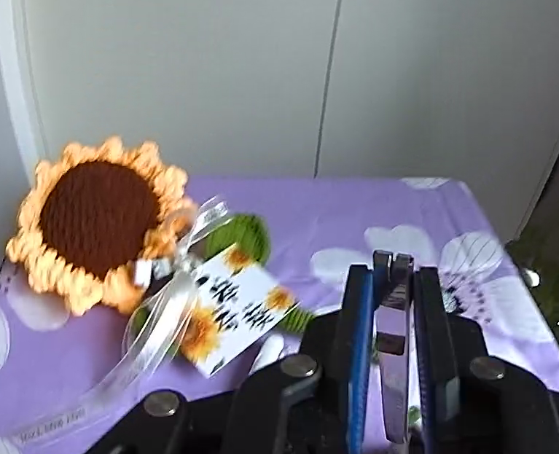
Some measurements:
Looking at this photo, what's the depth of the spot at pixel x=305, y=445? Tell me briefly.
That's 0.076 m.
From where this photo was taken, how far away is the spot at pixel x=360, y=103? Tell me briefly.
About 0.739 m.
Tell me how far it is between the spot at pixel x=265, y=235 and the spot at pixel x=90, y=0. Tell me briefly.
Roughly 0.459 m in a straight line.
What's the distance between the spot at pixel x=360, y=103 and the spot at pixel x=44, y=154? Tell me briefly.
The distance is about 0.597 m.
Would you say the spot at pixel x=90, y=0 sits under 1.3 m away from the camera? Answer yes or no.
yes
Compare the depth of the spot at pixel x=265, y=235 and the spot at pixel x=502, y=60; which is closer to the camera? Tell me briefly.
The spot at pixel x=265, y=235 is the nearer one.
Is the spot at pixel x=44, y=154 at less than 0.3 m from the camera? Answer yes or no.
no
